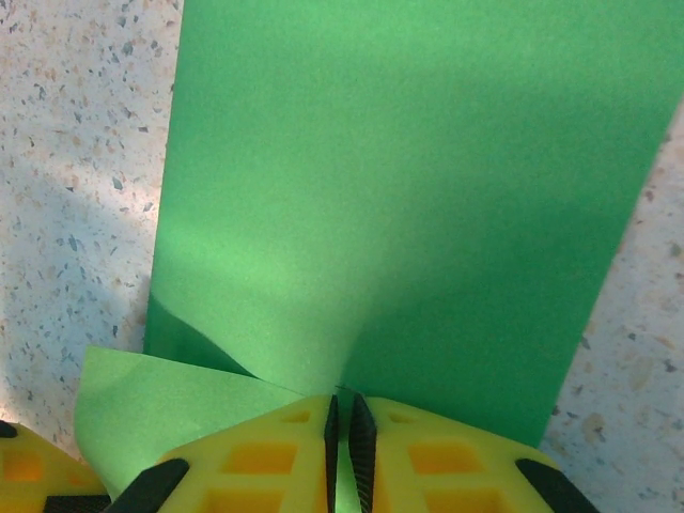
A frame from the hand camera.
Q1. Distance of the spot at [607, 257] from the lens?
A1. Roughly 70 mm from the viewpoint.

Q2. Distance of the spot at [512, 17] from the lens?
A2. Roughly 72 mm from the viewpoint.

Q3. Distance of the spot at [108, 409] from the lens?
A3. Roughly 106 mm from the viewpoint.

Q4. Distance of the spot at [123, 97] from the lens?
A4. Roughly 110 mm from the viewpoint.

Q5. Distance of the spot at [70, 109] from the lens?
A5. Roughly 119 mm from the viewpoint.

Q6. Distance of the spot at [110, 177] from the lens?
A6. Roughly 115 mm from the viewpoint.

